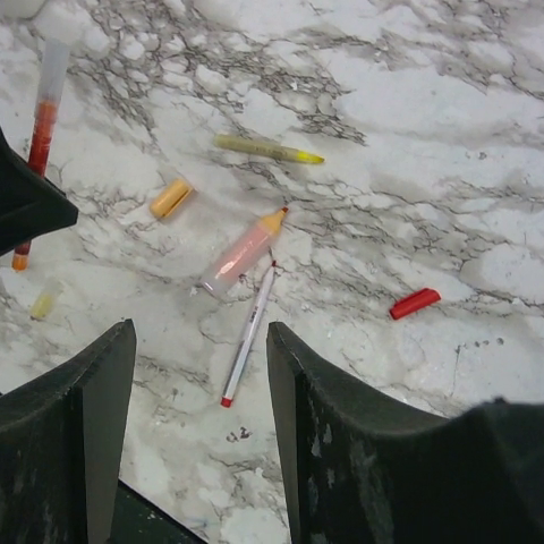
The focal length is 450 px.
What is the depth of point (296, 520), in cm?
10.0
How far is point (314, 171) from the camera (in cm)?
41.6
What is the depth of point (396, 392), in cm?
37.5
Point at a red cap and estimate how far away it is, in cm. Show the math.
Location: (425, 297)
Endpoints: (390, 313), (437, 291)
Apparent span = sqrt((437 - 390)**2 + (313 - 291)**2) = 52 px
True span ~ 4.4 cm
Depth = focal length * true span / apparent span = 450 * 4.4 / 52 = 38.1 cm
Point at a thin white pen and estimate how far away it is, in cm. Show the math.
Location: (256, 312)
Endpoints: (224, 406), (274, 260)
Apparent span = sqrt((274 - 224)**2 + (406 - 260)**2) = 154 px
True span ~ 13.5 cm
Depth = focal length * true span / apparent span = 450 * 13.5 / 154 = 39.4 cm
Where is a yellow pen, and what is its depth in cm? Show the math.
Location: (277, 152)
Endpoints: (214, 138), (323, 161)
Apparent span = sqrt((323 - 214)**2 + (161 - 138)**2) = 111 px
True span ~ 10.5 cm
Depth = focal length * true span / apparent span = 450 * 10.5 / 111 = 42.6 cm
